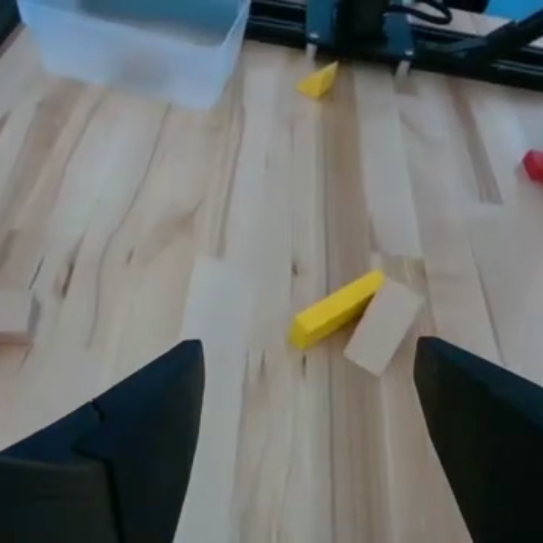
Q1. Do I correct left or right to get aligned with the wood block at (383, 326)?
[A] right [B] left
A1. A

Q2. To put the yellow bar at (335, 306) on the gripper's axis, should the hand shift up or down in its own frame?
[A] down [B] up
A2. A

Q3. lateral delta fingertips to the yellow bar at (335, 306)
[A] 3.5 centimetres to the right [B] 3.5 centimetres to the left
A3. A

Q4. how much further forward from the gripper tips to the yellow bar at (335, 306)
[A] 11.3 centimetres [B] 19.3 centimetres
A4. B

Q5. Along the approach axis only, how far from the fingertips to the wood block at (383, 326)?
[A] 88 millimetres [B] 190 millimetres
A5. B

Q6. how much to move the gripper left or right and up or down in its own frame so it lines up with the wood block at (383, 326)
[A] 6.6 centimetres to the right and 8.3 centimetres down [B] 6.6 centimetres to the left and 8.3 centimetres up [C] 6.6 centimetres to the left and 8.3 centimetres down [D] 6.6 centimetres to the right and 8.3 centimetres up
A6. A

